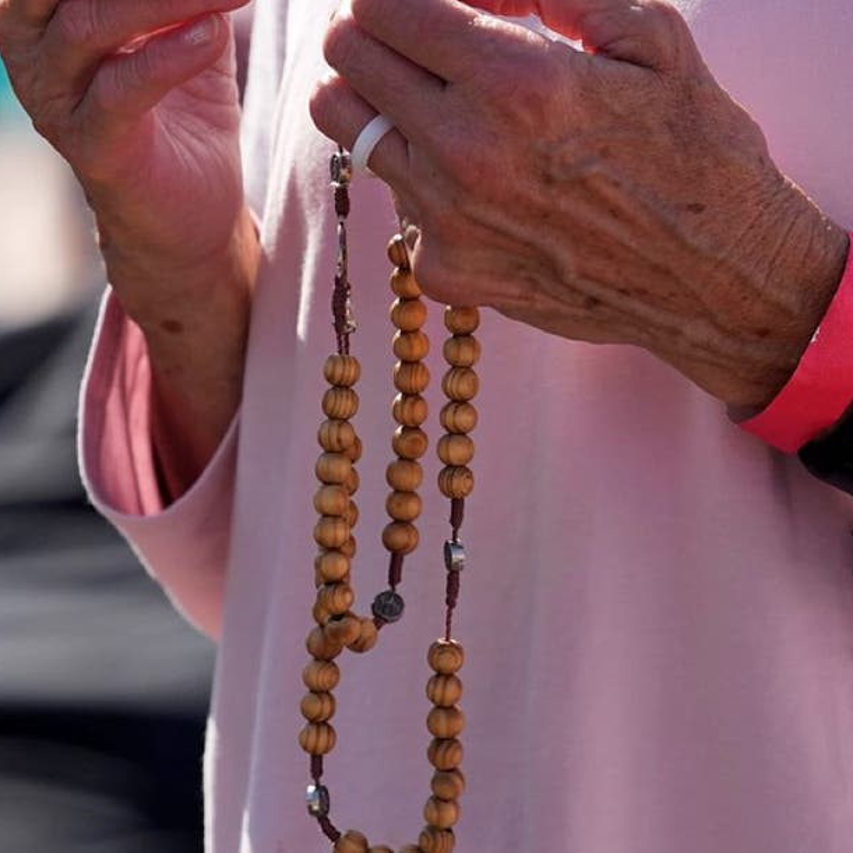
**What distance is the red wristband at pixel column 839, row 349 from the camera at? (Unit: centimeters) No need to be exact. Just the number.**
84

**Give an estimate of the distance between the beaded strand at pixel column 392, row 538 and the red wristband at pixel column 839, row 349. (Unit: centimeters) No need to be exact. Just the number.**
14

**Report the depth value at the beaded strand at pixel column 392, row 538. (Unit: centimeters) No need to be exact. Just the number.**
88

